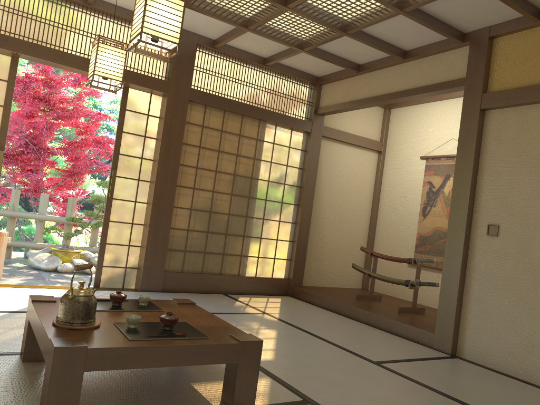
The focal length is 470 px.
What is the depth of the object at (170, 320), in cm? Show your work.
Endpoints: (159, 318), (178, 318)
True span ≈ 9.9 cm
Span in pixels = 178 − 159 = 19 px
Depth = focal length × true span / span in pixels = 470 × 9.9 / 19 = 244.9 cm
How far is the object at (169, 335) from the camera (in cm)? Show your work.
Endpoints: (147, 336), (186, 334)
True span ≈ 19.0 cm
Span in pixels = √((186 − 147)² + (336 − 334)²) = 39 px
Depth = focal length × true span / span in pixels = 470 × 19.0 / 39 = 229.0 cm
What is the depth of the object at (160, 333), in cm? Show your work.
Endpoints: (114, 322), (208, 337)
True span ≈ 48.2 cm
Span in pixels = √((208 − 114)² + (337 − 322)²) = 95 px
Depth = focal length × true span / span in pixels = 470 × 48.2 / 95 = 238.5 cm
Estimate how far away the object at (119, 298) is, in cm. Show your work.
Endpoints: (109, 296), (126, 296)
True span ≈ 10.1 cm
Span in pixels = 126 − 109 = 17 px
Depth = focal length × true span / span in pixels = 470 × 10.1 / 17 = 279.2 cm
